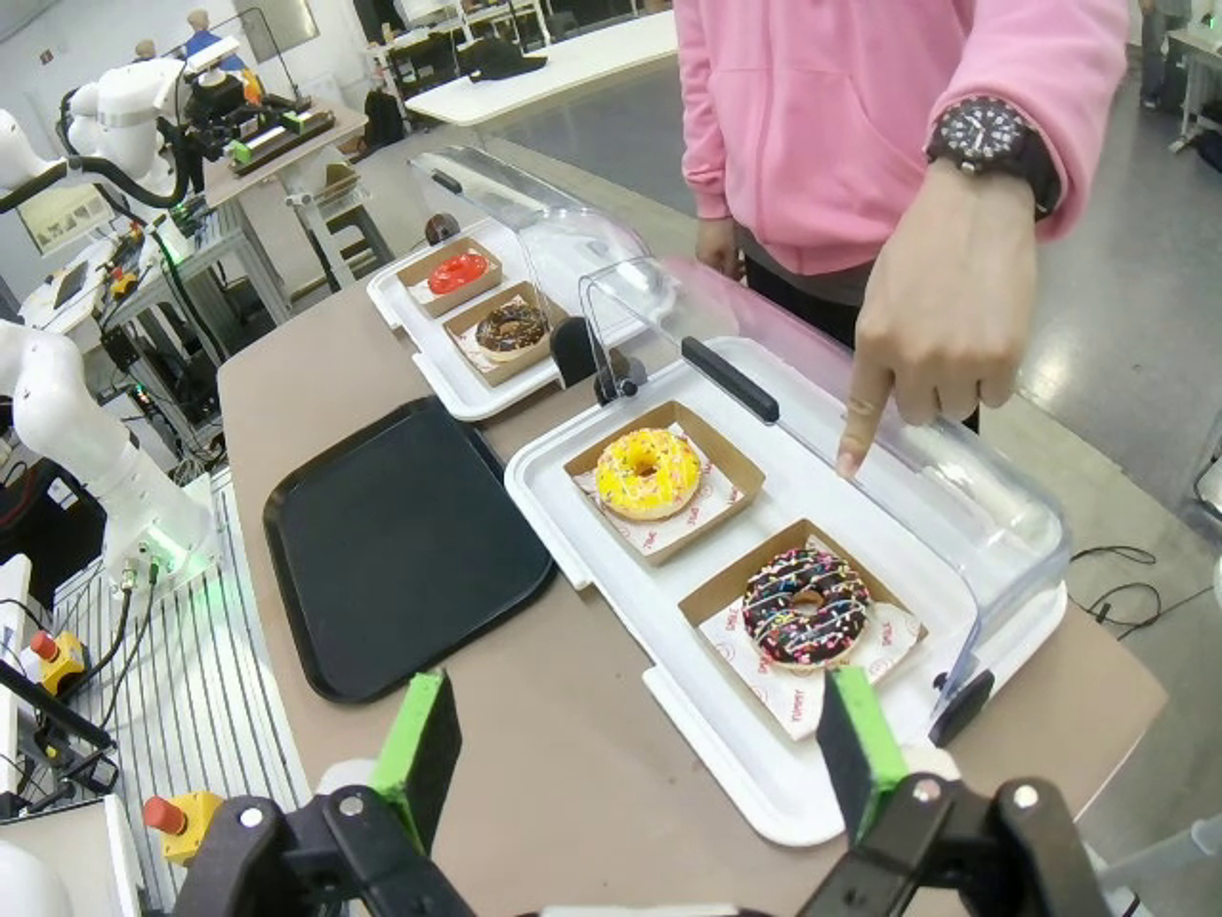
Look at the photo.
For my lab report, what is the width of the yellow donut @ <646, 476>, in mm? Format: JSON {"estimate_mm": 92}
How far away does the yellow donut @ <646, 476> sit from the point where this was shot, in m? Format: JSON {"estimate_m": 0.600}
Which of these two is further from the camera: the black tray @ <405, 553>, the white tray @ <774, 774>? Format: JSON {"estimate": "black tray"}
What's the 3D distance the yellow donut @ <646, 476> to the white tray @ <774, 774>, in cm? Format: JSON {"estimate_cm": 27.6}
